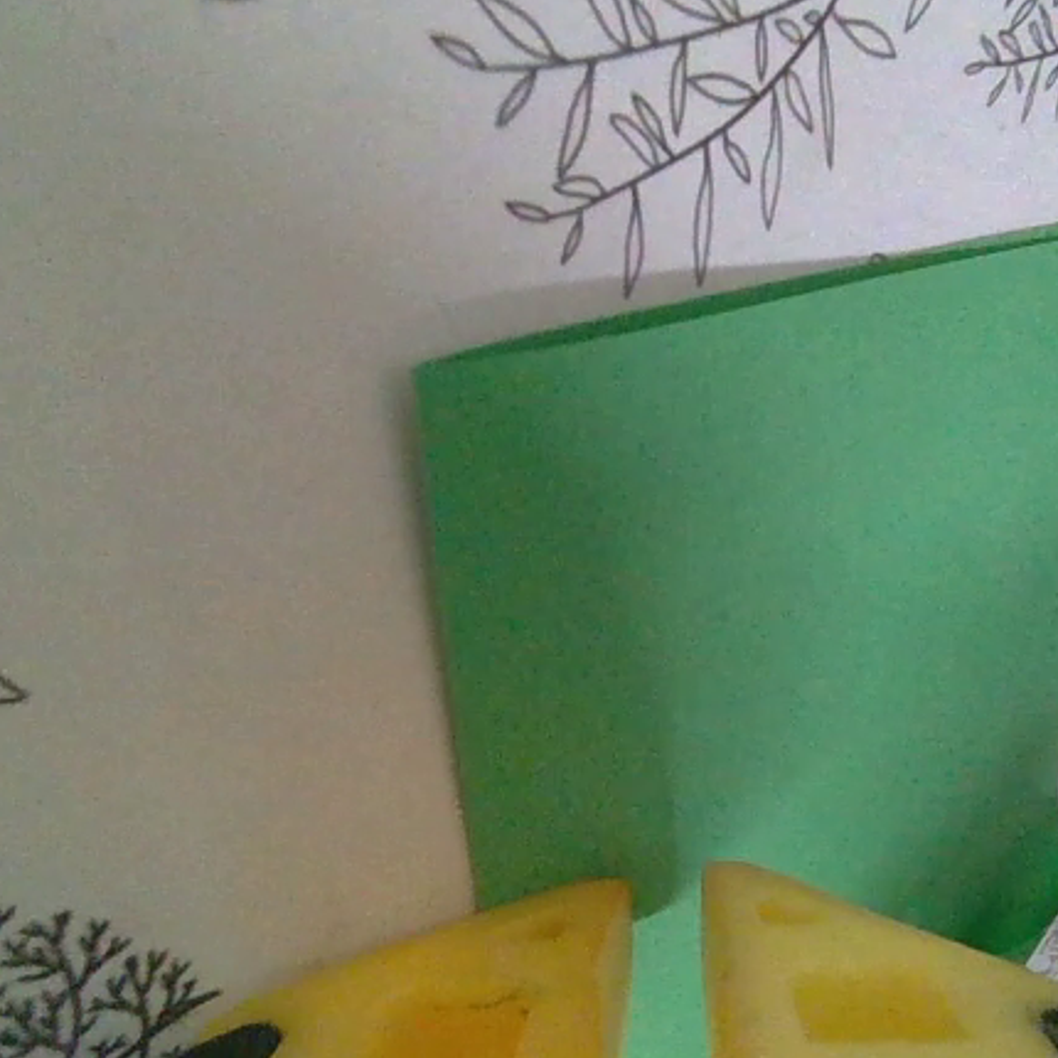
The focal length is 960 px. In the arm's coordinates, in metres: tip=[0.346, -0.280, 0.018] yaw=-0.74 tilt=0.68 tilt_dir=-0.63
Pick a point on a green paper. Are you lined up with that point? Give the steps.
Green paper: pixel (766, 542)
Going straight down, the gripper lands at: (648, 903)
Error right in the image ~ 0.014 m
Error up in the image ~ 0.035 m
Image right, in the arm's axes = (cos(yaw), sin(yaw)) = (cos(-0.74), sin(-0.74)) = (0.738, -0.674)
Image up, in the arm's axes = (-sin(yaw), cos(yaw)) = (0.674, 0.738)
Move = error right * image right + error up * image up = 0.014 * (0.738, -0.674) + 0.035 * (0.674, 0.738) = (0.034, 0.016) m
Goal = tip + move = (0.346, -0.280) + (0.034, 0.016) = (0.380, -0.264) m
Length of the move = sqrt(0.034**2 + 0.016**2) = 0.038 m
Lined up (within 0.02 m)? 0.038 >= 0.02, so no
